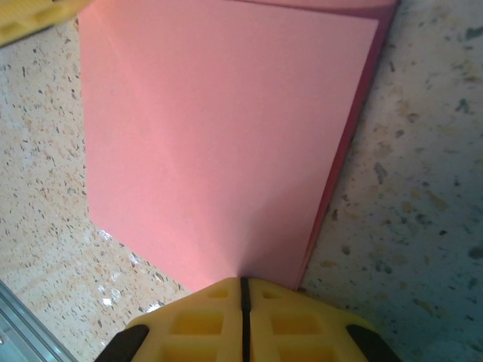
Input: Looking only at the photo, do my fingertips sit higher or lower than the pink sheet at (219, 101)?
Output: lower
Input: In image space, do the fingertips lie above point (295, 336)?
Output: yes
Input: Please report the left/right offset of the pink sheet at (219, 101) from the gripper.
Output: left 0.7 centimetres
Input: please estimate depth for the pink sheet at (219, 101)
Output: about 7.6 centimetres
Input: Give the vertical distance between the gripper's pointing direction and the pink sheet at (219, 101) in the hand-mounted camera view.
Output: up 5.8 centimetres
